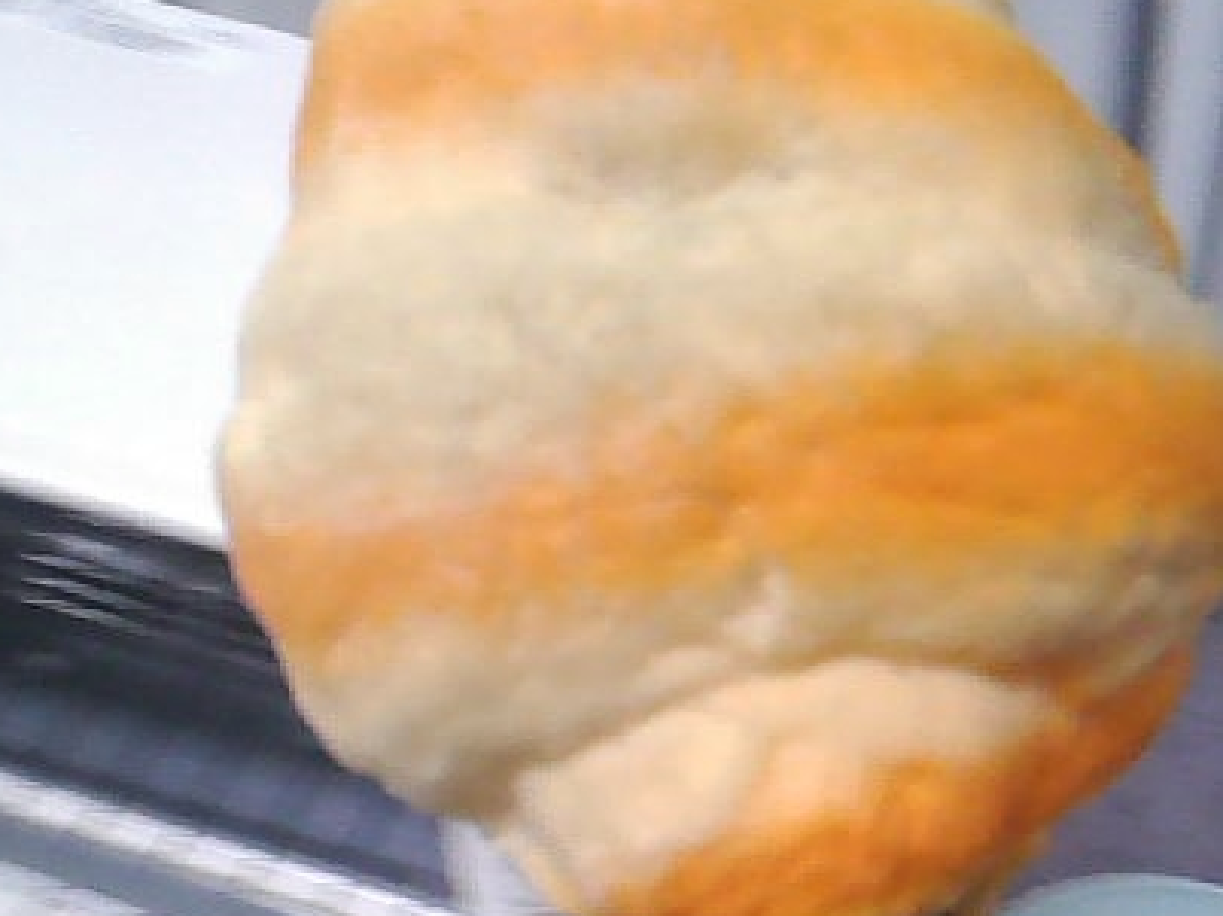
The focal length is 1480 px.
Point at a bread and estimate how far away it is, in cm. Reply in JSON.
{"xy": [756, 470], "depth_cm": 8.9}
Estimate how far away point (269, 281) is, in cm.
10.7
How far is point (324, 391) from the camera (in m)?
0.096
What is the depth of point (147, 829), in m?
0.433
